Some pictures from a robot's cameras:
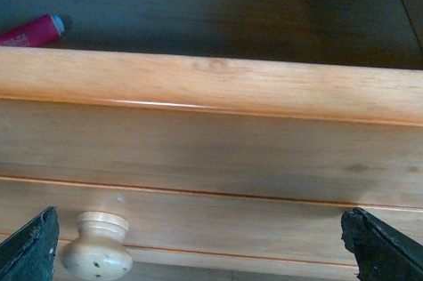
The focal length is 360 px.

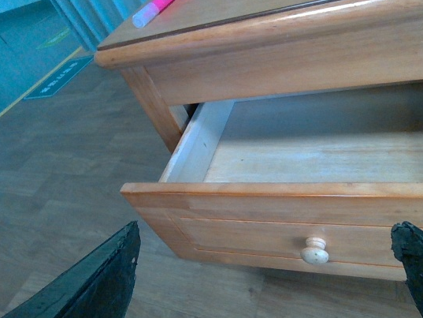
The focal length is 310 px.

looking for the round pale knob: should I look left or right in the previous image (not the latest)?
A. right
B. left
B
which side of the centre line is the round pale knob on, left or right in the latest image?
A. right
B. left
A
